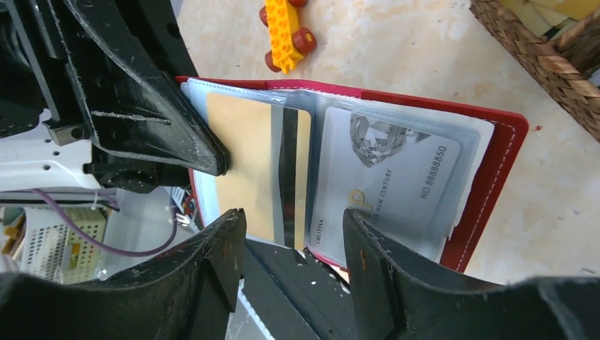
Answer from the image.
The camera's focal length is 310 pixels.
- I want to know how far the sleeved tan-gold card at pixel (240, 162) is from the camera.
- 6.1 in
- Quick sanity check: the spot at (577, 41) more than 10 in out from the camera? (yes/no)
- no
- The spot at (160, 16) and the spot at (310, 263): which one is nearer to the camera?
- the spot at (160, 16)
